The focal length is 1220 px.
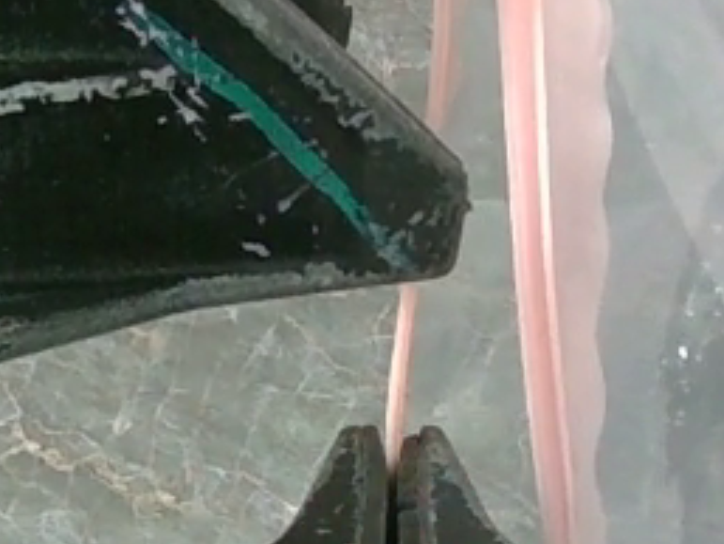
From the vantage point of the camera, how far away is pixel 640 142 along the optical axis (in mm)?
307

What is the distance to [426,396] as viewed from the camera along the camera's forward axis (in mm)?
304

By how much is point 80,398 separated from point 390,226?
0.743ft

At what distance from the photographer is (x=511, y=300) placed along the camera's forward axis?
0.304 m

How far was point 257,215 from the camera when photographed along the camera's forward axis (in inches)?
4.62

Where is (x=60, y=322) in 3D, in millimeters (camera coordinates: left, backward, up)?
(28, -115, -5)

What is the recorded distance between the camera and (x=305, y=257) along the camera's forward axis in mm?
121

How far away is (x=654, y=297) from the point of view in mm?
293

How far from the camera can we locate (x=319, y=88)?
0.367ft

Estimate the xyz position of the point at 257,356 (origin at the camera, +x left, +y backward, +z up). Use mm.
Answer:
(27, -320, -22)

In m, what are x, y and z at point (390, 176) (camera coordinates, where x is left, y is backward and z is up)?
(-0.003, -0.119, 0.009)

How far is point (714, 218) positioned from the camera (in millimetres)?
296

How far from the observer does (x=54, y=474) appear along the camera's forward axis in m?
0.325
